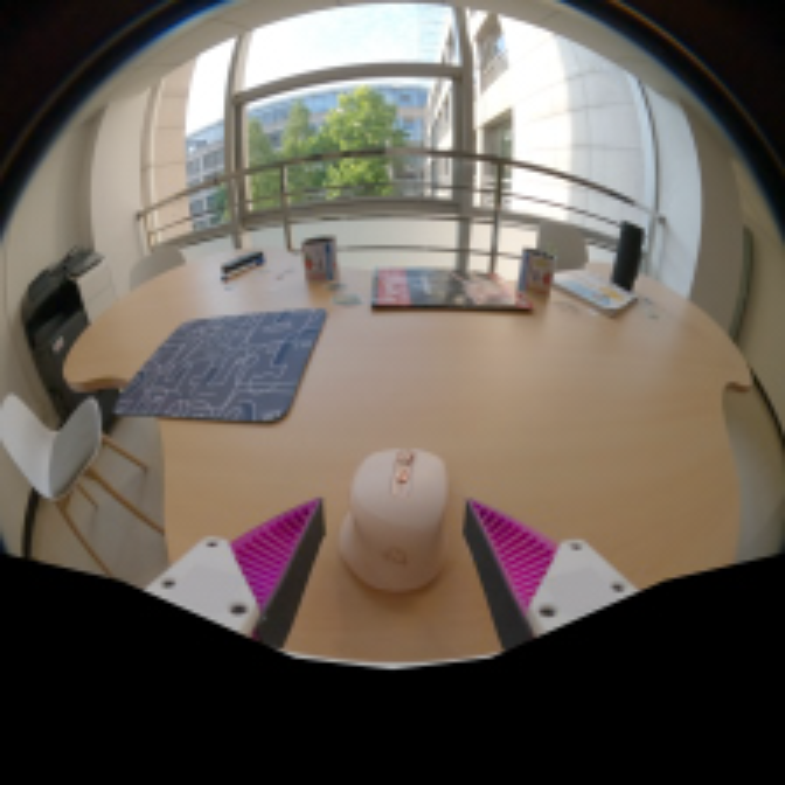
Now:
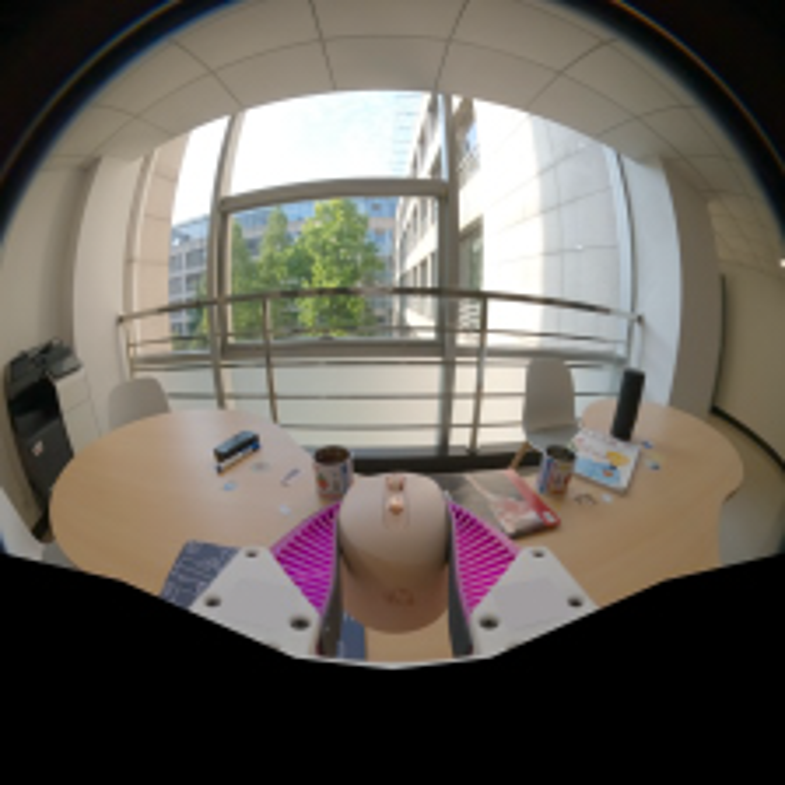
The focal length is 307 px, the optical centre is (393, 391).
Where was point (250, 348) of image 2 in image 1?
[269, 213]
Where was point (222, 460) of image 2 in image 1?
[228, 272]
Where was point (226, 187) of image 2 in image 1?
[239, 84]
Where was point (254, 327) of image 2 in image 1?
[271, 193]
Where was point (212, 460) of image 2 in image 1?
[219, 277]
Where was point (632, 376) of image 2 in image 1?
[630, 228]
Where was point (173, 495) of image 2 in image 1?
[180, 303]
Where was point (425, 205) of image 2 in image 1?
[441, 84]
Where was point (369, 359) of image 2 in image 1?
[385, 214]
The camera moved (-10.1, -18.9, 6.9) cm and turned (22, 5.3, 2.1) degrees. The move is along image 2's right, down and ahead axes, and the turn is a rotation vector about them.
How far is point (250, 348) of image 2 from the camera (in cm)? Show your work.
In image 1: (269, 213)
Lens distortion: too large to triangulate
Estimated depth ≈ 185.7 cm
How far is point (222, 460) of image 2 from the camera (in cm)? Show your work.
In image 1: (228, 272)
Lens distortion: too large to triangulate
Estimated depth ≈ 62.3 cm
